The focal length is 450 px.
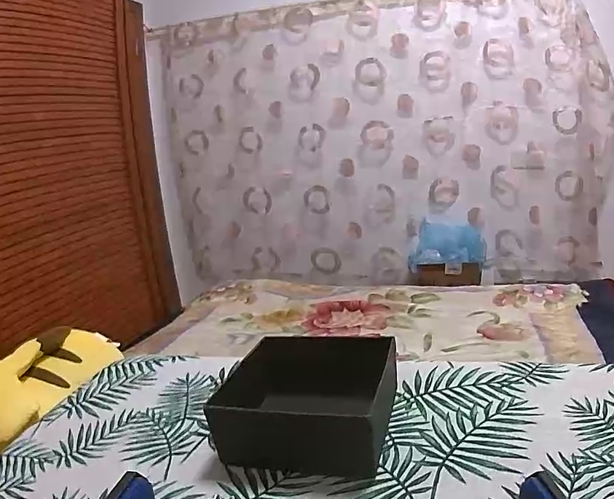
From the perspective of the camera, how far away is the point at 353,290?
5.084 feet

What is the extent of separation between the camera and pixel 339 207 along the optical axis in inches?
89.16

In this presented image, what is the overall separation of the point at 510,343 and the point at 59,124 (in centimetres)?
135.1

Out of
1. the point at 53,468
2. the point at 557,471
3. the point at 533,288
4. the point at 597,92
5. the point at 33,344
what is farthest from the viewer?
the point at 597,92

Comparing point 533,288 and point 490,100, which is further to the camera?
point 490,100

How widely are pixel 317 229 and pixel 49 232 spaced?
1.459m

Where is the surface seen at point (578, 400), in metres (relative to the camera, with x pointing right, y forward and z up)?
(0.243, 0.331, -0.123)

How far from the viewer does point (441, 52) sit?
1.979 meters

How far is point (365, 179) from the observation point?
220.8 cm

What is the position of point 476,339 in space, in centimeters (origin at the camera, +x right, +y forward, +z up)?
(44.5, 110.3, -22.3)

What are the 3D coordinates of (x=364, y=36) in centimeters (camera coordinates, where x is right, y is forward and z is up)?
(26.1, 205.6, 107.8)

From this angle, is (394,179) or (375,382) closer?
(375,382)

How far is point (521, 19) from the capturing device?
181.7 cm

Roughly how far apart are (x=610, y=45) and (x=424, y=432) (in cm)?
230.4

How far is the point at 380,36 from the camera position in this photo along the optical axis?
6.668ft

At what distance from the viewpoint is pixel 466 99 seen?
6.566 feet

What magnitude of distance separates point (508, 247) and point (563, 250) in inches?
11.33

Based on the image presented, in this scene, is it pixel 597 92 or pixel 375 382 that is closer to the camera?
pixel 375 382

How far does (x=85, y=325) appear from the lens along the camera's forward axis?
115.1cm

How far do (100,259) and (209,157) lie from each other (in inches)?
48.77

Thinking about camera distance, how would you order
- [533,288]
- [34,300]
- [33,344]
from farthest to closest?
[533,288]
[34,300]
[33,344]

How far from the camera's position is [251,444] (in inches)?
11.95

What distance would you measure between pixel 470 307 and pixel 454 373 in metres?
0.955
